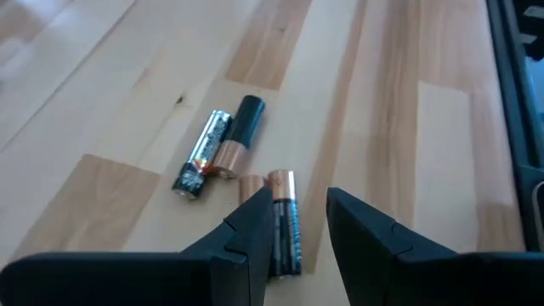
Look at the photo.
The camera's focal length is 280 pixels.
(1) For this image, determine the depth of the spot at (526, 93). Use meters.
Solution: 0.178 meters or so.
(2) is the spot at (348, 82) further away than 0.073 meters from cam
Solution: yes
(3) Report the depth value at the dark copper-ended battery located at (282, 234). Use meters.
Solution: I'd say 0.119 meters.
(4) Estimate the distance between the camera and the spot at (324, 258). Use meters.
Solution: That's 0.127 meters.
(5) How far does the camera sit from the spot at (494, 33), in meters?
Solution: The camera is 0.210 meters from the spot at (494, 33).
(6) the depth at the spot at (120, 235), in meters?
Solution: Close to 0.129 meters.
